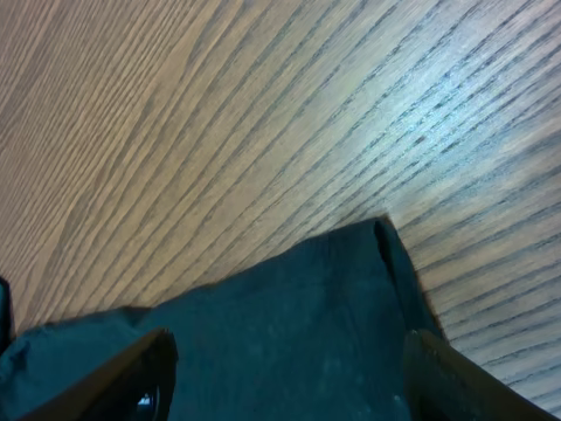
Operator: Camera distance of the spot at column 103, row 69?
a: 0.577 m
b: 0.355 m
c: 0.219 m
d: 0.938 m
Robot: c: 0.219 m
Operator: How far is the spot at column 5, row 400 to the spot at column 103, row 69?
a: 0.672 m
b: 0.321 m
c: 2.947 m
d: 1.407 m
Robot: b: 0.321 m
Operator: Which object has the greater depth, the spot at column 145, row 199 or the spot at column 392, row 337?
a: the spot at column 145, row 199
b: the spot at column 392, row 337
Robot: a: the spot at column 145, row 199
